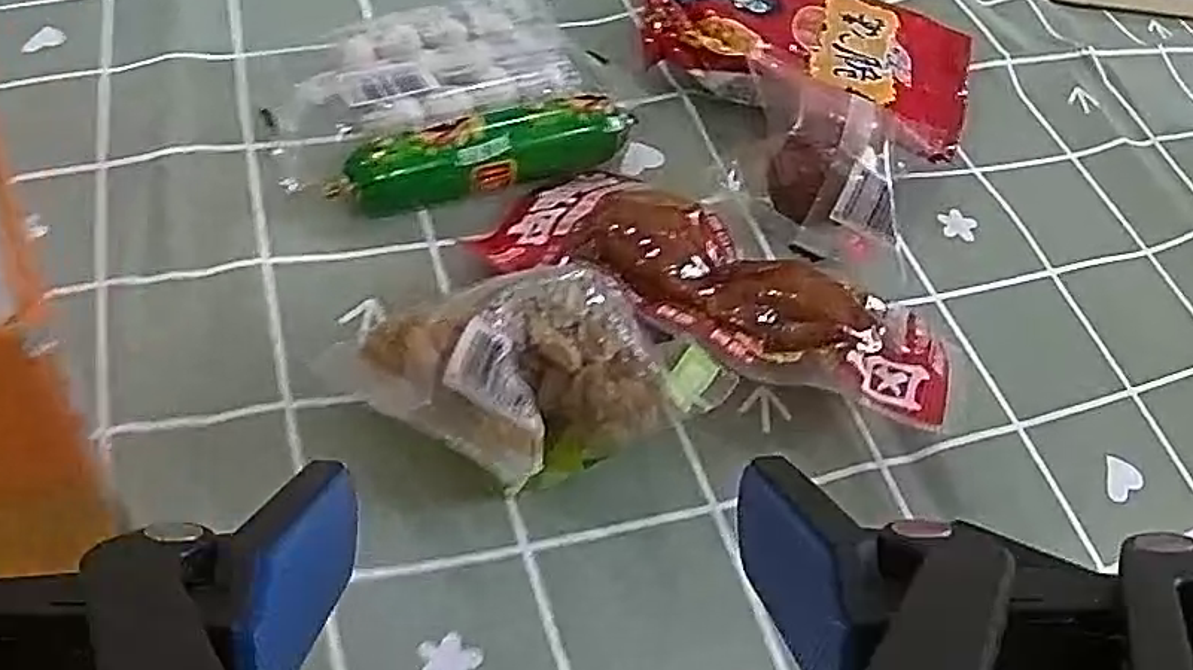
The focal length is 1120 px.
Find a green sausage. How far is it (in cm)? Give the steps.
Location: (484, 154)
Edges: (338, 184), (632, 123)
Apparent span = √((632 - 338)² + (184 - 123)²) = 300 px
Real span ≈ 9.1 cm
Distance = focal length · real span / apparent span = 1120 · 9.1 / 300 = 34.0 cm
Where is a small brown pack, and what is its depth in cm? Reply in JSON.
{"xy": [822, 170], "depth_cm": 30.6}
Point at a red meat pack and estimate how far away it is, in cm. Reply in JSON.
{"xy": [733, 291], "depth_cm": 28.4}
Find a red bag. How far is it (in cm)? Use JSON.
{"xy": [818, 36], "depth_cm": 36.3}
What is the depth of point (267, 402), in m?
0.268
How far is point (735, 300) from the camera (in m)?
0.281
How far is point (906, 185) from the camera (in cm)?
35.3
